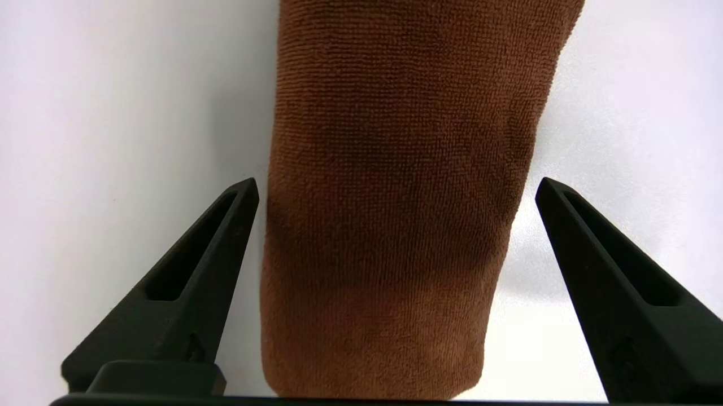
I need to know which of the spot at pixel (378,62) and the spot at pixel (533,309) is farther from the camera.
the spot at pixel (533,309)

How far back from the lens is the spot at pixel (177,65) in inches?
around 6 in

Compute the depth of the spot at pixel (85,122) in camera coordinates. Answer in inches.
around 6 in

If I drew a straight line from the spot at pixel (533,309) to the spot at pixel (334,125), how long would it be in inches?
around 5 in

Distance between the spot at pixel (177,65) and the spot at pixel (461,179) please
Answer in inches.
around 5 in

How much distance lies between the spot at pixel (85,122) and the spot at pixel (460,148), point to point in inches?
around 6 in

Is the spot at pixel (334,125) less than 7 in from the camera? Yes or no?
yes

